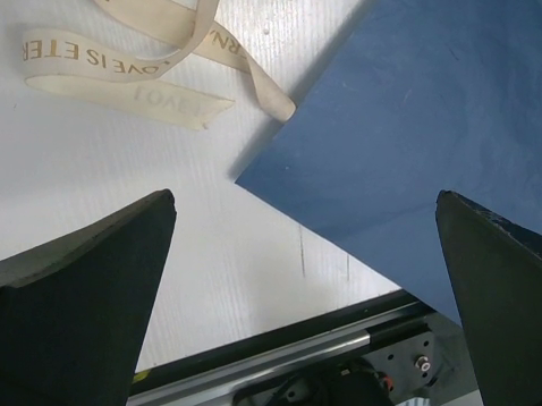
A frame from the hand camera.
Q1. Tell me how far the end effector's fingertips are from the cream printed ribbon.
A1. 155 mm.

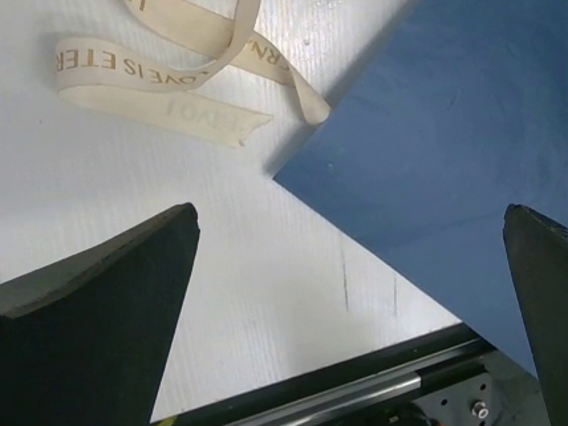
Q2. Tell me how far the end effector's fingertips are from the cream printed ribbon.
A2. 164 mm.

